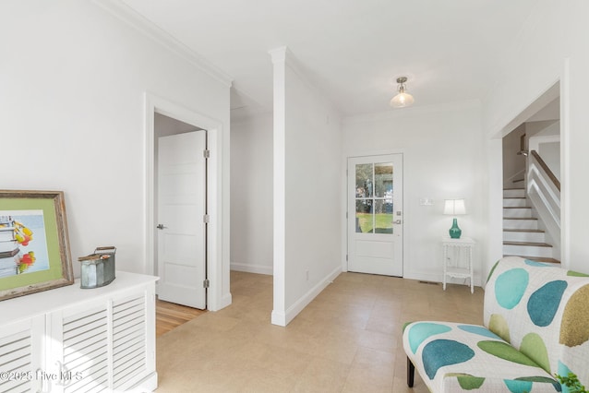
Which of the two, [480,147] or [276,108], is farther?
[480,147]

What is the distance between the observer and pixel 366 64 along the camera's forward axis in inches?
114

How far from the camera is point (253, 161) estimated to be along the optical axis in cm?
475

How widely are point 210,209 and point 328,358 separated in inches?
74.9

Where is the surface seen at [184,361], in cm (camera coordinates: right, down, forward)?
(-86, 129, 204)

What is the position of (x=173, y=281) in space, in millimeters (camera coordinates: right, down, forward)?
(-1483, 1042, 3191)

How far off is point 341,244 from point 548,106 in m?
3.46

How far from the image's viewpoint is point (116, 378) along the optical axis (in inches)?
59.7

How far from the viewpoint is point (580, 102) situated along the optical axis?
1.48 meters

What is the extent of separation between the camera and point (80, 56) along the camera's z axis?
5.88ft

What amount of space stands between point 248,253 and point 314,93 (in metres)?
2.94

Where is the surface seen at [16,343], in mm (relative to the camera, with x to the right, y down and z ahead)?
(-1211, 640, 1137)

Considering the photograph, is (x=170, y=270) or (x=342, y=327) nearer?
(x=342, y=327)

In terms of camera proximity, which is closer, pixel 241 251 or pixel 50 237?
pixel 50 237

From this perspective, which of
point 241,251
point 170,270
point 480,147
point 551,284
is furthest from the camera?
point 241,251

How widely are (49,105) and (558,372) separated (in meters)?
3.01

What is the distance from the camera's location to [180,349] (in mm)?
2204

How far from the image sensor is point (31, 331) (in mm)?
1188

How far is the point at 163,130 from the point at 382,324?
399 centimetres

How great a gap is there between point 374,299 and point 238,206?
9.21 ft

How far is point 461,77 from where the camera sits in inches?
125

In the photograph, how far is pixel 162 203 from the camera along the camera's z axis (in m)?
3.26

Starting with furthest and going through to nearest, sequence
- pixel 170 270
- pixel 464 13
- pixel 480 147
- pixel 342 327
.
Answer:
pixel 480 147
pixel 170 270
pixel 342 327
pixel 464 13
